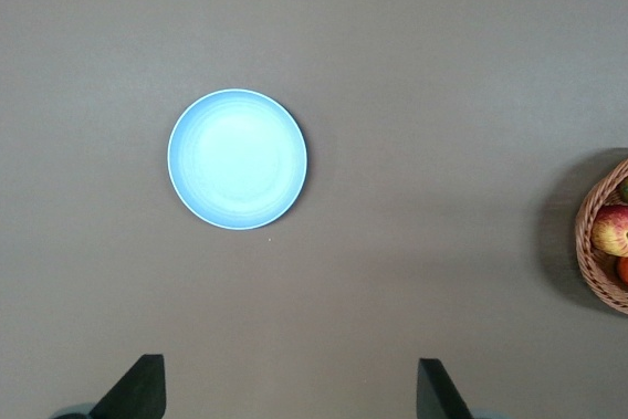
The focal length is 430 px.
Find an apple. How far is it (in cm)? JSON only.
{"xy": [621, 231], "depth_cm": 57.0}
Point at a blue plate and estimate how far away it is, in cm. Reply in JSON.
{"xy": [237, 160], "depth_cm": 63.0}
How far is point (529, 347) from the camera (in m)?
0.683
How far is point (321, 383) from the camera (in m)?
0.698
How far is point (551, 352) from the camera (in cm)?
68.4
